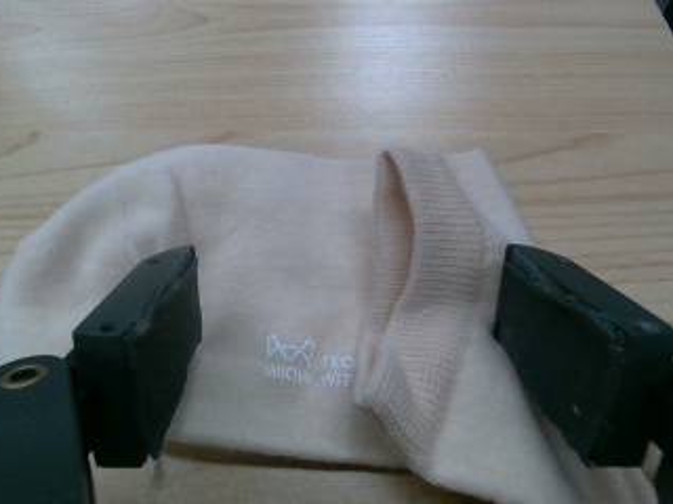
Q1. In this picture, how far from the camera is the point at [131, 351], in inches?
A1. 2.5

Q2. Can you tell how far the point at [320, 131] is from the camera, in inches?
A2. 5.6

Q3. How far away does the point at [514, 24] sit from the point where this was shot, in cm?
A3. 16.8

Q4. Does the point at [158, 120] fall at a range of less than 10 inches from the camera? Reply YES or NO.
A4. YES.

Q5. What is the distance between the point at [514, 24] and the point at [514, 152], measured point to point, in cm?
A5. 6.2

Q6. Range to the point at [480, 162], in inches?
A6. 5.0

